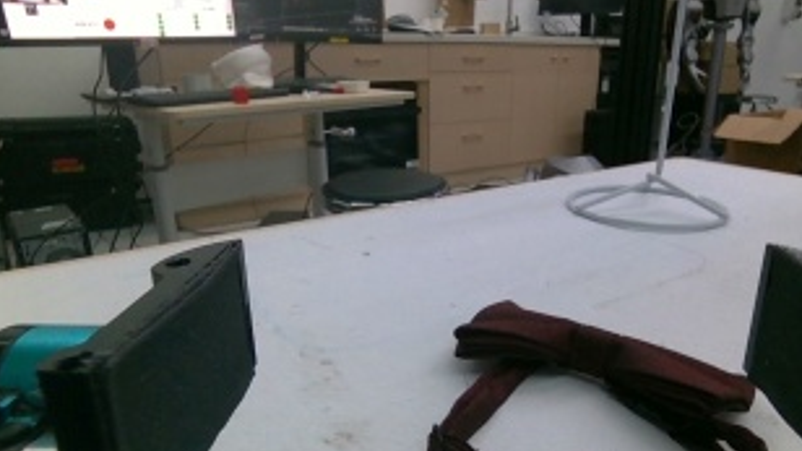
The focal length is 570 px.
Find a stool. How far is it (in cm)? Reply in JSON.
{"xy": [368, 189], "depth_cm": 139.0}
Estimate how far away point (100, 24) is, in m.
1.48
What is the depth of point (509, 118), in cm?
331.9
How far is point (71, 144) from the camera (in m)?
2.42
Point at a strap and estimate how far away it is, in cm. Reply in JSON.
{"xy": [662, 381], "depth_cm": 21.1}
